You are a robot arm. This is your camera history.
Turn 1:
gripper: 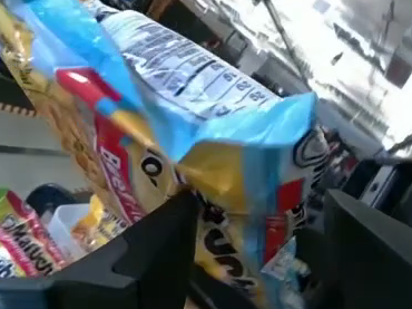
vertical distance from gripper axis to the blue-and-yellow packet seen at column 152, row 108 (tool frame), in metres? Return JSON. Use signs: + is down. {"down_m": -0.030}
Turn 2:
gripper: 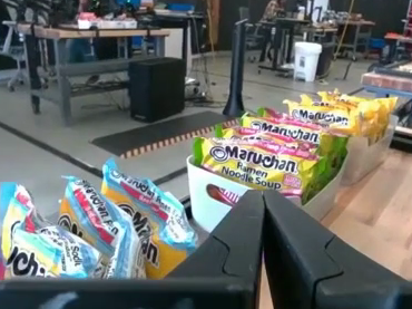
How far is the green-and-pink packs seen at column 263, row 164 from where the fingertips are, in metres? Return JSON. {"result_m": 0.265}
